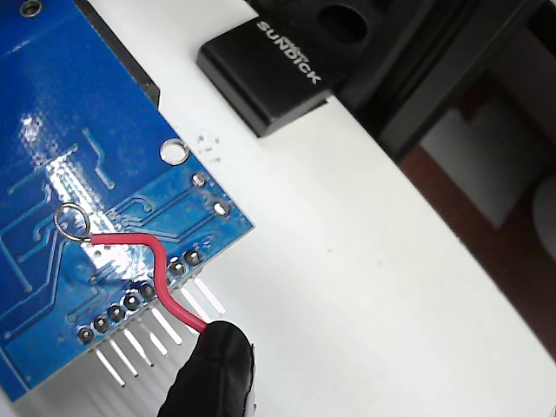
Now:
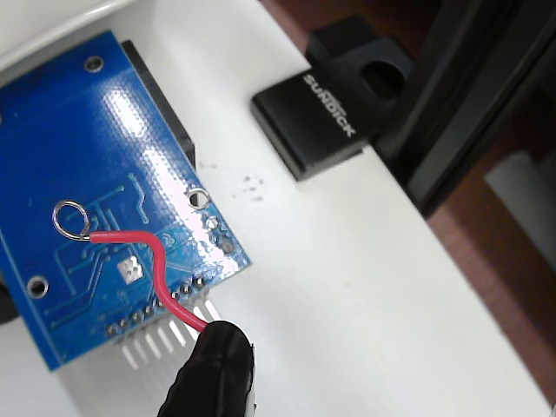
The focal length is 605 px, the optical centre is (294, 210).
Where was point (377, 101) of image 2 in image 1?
[339, 46]
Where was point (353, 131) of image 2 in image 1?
[318, 78]
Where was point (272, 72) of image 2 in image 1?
[217, 22]
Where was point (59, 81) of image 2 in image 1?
out of view
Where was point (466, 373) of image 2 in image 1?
[474, 339]
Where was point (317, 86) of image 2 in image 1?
[273, 32]
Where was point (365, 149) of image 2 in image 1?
[329, 100]
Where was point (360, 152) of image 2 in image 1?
[325, 103]
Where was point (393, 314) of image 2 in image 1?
[386, 281]
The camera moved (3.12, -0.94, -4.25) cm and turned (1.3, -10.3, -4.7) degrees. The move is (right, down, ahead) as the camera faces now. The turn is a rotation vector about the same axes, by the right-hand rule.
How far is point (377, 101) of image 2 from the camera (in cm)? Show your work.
Match in image 1: (339, 46)
Lens distortion: too large to triangulate
Depth by eye ≈ 30.3 cm
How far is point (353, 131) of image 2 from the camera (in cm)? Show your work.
Match in image 1: (318, 78)
Lens distortion: small
With the camera's turn undone = (318, 78) rotated by (-1.3, 10.3, 4.7) degrees = (439, 96)
Parallax in x = 439 - 353 = 86 px
Pixels from centre = 439 - 294 = 145 px
Depth = (focal length * move right - pixels from centre * move ahead) / parallax = (605 * 3.12 - 145 * (-4.25)) / 86 = (1887.6 - (-616.25)) / 86 = 2503.85 / 86 = 29.1 cm
